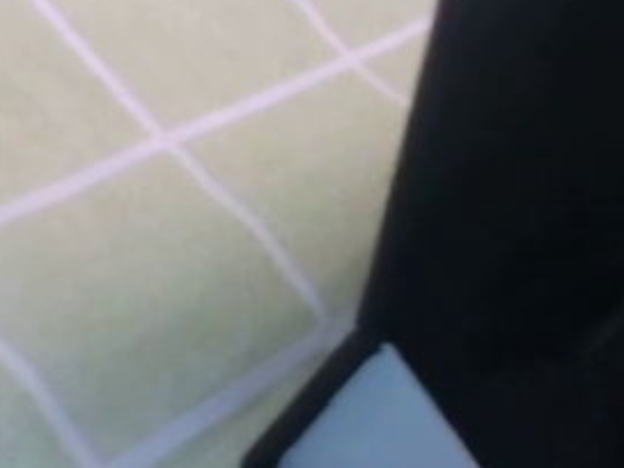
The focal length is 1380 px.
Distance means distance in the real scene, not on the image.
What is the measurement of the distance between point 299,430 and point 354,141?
0.238 feet

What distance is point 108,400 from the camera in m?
0.185

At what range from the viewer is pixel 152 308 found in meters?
0.198

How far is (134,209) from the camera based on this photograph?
8.19 inches

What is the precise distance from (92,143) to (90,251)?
0.068 feet

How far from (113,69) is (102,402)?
2.46 inches

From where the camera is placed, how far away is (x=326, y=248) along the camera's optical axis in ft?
0.725

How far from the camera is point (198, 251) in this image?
20.8 centimetres

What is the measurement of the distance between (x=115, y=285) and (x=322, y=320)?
33 millimetres

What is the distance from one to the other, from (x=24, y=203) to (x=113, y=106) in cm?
2.7

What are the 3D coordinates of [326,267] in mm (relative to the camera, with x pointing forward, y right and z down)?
(219, 2, 5)

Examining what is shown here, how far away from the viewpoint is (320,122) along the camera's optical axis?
239mm

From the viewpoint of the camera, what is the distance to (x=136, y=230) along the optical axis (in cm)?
20.6

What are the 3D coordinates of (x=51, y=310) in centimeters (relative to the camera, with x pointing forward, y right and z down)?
(19.0, -3.5, 1.1)

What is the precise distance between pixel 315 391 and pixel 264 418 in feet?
0.072

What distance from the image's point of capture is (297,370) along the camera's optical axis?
204 millimetres

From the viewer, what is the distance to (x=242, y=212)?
0.713 ft

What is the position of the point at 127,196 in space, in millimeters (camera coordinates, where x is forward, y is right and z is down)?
(209, -27, -6)
